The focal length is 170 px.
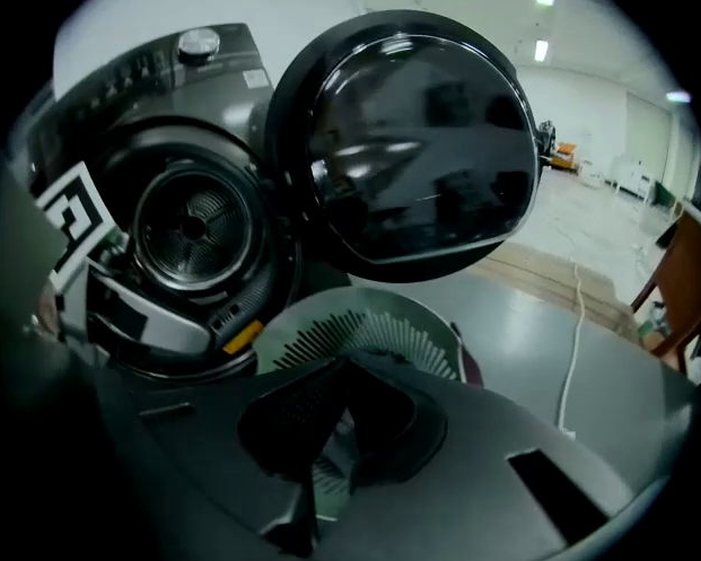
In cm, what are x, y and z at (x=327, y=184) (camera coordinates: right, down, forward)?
(-2.9, -12.2, 19.7)

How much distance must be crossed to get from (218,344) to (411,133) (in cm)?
49.9

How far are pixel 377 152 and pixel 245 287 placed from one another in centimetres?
36.8

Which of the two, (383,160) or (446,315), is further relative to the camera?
(446,315)

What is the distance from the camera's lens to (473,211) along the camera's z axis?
22.9cm

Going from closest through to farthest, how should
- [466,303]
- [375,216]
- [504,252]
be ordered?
[375,216] → [466,303] → [504,252]

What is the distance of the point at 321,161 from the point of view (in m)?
0.181

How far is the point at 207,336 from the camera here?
0.286 meters

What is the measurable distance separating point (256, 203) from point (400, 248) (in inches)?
10.15

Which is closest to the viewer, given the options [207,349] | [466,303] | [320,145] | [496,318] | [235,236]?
[320,145]

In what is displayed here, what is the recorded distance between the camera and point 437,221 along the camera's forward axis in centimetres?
24.2

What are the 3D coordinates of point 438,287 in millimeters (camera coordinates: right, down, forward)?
(338, 27, 611)

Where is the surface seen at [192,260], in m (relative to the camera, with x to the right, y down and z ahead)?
(-0.621, -0.076, 0.521)

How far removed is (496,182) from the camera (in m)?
0.195

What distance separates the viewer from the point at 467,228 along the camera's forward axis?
0.238 m

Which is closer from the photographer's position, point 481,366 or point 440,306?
point 481,366

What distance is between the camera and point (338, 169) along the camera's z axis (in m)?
0.190

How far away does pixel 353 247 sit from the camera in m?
0.246

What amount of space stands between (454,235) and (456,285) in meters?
0.435

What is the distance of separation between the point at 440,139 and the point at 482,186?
0.102 meters

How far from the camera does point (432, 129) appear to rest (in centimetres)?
16.0

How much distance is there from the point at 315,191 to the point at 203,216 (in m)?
0.618

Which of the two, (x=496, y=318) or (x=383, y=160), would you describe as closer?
(x=383, y=160)
